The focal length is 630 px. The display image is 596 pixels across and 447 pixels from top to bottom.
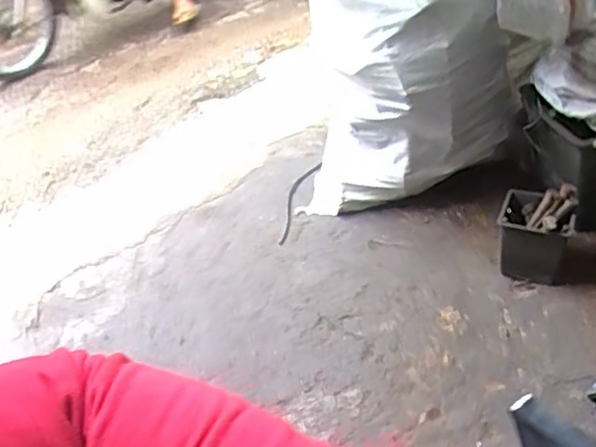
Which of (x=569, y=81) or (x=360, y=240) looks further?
(x=360, y=240)

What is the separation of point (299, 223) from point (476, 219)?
419mm

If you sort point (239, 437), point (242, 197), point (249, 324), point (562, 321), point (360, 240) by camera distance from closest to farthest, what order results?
point (239, 437)
point (562, 321)
point (249, 324)
point (360, 240)
point (242, 197)

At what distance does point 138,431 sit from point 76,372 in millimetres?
47

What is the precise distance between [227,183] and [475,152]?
0.688 meters

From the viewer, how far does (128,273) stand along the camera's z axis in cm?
150.4

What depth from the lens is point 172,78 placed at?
9.274 ft

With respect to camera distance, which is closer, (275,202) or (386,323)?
(386,323)

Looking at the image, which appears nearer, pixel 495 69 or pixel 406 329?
pixel 406 329

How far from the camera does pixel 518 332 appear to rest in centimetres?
116.4

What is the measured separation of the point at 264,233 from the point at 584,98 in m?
0.739

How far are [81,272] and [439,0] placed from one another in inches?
38.82

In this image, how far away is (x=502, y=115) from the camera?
1.425 metres

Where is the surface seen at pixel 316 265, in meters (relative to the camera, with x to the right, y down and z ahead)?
(0.040, 0.091, 1.361)

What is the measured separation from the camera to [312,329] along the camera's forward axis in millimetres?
1238

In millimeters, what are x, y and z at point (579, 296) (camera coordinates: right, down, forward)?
(542, 141, 1218)

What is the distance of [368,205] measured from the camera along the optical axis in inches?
59.22

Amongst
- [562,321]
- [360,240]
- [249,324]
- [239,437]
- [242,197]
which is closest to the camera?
[239,437]

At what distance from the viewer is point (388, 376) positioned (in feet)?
3.697

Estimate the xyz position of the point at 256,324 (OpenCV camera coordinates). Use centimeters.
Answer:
(-8.6, 21.1, 130.2)

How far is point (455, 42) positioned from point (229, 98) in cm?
142.8

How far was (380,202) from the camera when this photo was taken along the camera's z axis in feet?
4.899

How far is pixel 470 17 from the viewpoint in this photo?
1.218 m
